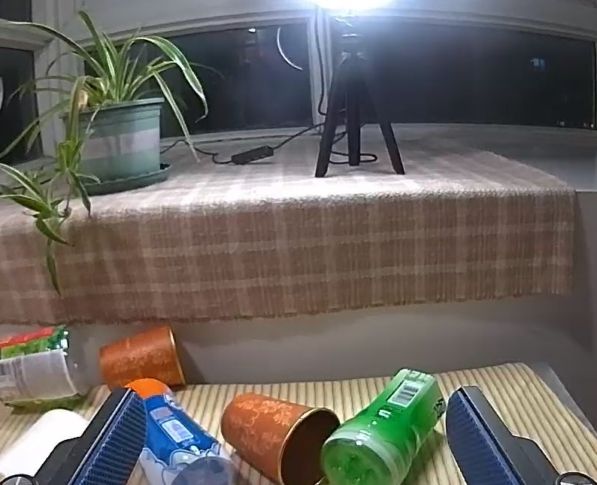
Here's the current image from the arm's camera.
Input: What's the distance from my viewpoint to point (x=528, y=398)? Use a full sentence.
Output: The distance between the camera and point (x=528, y=398) comes out to 40.6 cm.
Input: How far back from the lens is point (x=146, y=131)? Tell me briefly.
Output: The distance from the camera to point (x=146, y=131) is 57.9 cm.
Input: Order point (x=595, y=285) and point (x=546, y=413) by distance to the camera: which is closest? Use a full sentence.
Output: Measured from the camera, the closer of point (x=595, y=285) and point (x=546, y=413) is point (x=546, y=413).
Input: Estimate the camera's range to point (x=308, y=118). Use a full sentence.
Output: Seen from the camera, point (x=308, y=118) lies at a depth of 119.4 cm.
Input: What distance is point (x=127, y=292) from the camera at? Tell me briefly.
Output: The picture puts point (x=127, y=292) at a depth of 48.5 cm.
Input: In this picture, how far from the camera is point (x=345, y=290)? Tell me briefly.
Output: Measured from the camera, point (x=345, y=290) is 48.7 cm away.
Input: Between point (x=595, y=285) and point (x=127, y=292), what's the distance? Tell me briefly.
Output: The estimated distance from point (x=127, y=292) to point (x=595, y=285) is 56.4 cm.
